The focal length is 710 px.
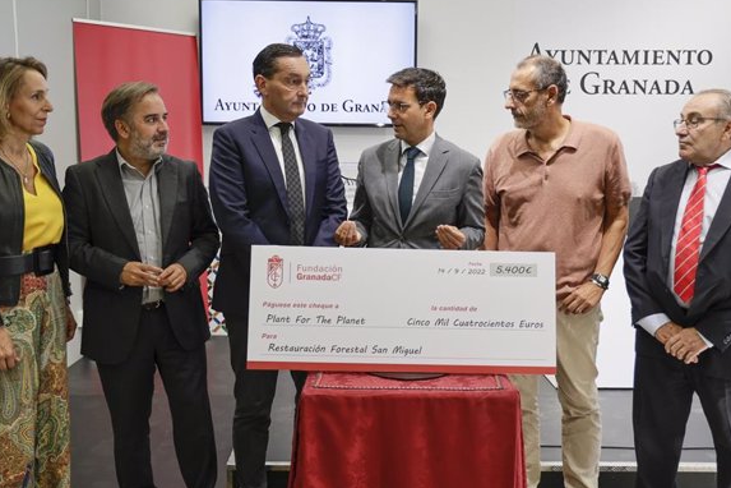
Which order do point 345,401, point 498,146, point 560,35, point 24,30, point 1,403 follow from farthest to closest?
point 560,35 → point 24,30 → point 498,146 → point 1,403 → point 345,401

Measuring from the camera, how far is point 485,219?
2.65 metres

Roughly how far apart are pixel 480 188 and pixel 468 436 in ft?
2.98

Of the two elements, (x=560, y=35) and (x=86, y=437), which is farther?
(x=560, y=35)

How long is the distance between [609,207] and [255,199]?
127 centimetres

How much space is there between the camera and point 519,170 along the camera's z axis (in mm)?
2572

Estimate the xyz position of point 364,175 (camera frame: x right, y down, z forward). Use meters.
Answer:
(0.00, -0.23, 2.42)

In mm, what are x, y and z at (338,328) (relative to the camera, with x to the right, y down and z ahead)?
(-69, 219, 1829)

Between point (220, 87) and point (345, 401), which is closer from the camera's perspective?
point (345, 401)

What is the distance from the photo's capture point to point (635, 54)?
4996 mm

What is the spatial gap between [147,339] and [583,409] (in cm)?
157

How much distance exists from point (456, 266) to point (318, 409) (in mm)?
506

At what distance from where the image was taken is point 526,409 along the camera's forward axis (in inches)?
103

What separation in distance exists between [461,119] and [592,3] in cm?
121

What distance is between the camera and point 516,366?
1806 millimetres

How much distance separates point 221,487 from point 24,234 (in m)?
1.36

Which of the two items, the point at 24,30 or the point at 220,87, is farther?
the point at 220,87

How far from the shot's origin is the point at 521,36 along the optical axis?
5021 millimetres

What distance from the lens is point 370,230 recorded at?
2.45 m

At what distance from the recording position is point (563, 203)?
8.12 ft

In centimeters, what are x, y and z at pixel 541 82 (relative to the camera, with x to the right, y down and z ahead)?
(61, -56, 245)

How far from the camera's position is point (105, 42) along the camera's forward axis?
15.5ft

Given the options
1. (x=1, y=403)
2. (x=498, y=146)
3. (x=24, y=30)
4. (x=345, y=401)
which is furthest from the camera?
(x=24, y=30)
